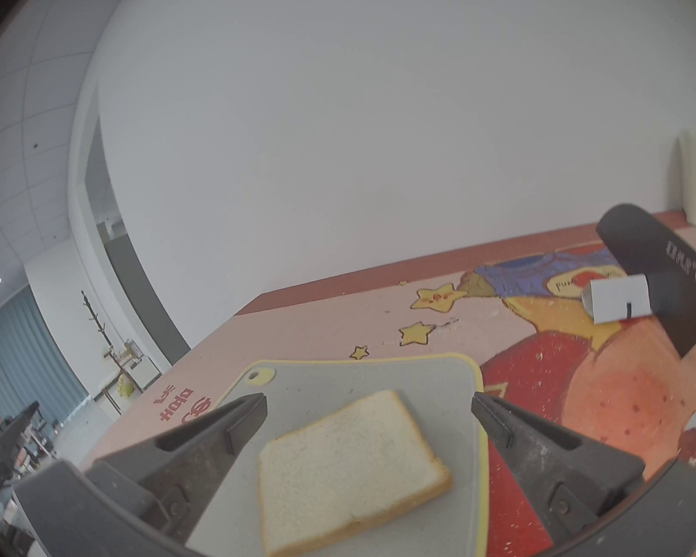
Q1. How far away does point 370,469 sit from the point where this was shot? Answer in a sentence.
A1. In camera coordinates, point 370,469 has a depth of 3.6 inches.

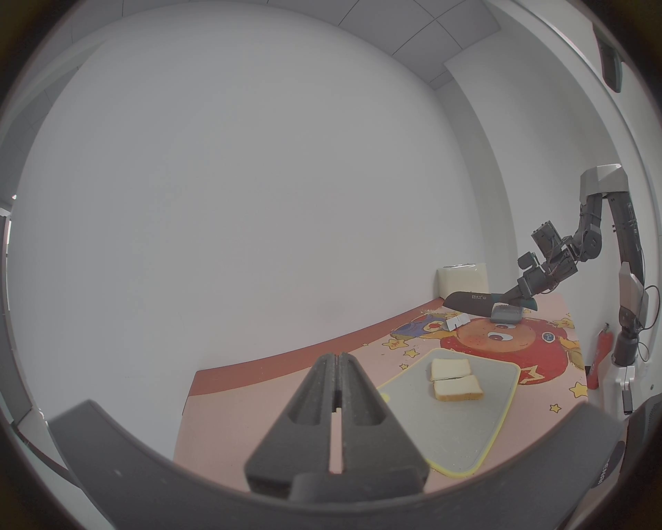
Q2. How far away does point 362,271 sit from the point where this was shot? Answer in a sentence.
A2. In camera coordinates, point 362,271 has a depth of 23.8 inches.

